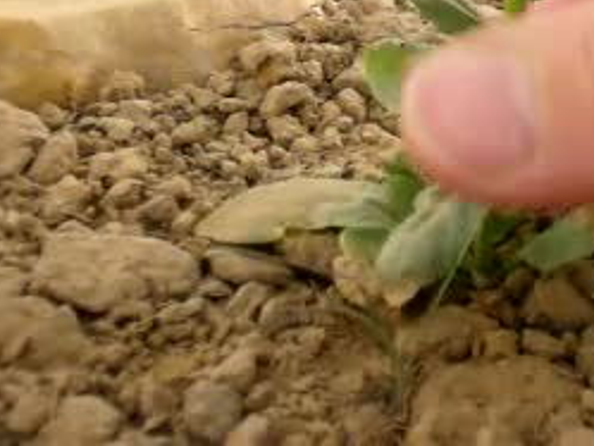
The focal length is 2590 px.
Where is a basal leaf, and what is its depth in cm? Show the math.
Location: (287, 208)
Endpoints: (196, 230), (378, 189)
Span in the image = sqrt((378 - 196)^2 + (230 - 189)^2) = 187 px
Physical span ≈ 2.8 cm
Depth = focal length * physical span / span in the image = 2590 * 2.8 / 187 = 38.8 cm
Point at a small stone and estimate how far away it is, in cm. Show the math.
Location: (113, 270)
Endpoints: (34, 268), (199, 270)
Span in the image = sqrt((199 - 34)^2 + (270 - 268)^2) = 165 px
Physical span ≈ 2.4 cm
Depth = focal length * physical span / span in the image = 2590 * 2.4 / 165 = 37.7 cm
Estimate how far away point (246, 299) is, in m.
0.38
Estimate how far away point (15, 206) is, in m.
0.39
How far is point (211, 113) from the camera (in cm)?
41.0
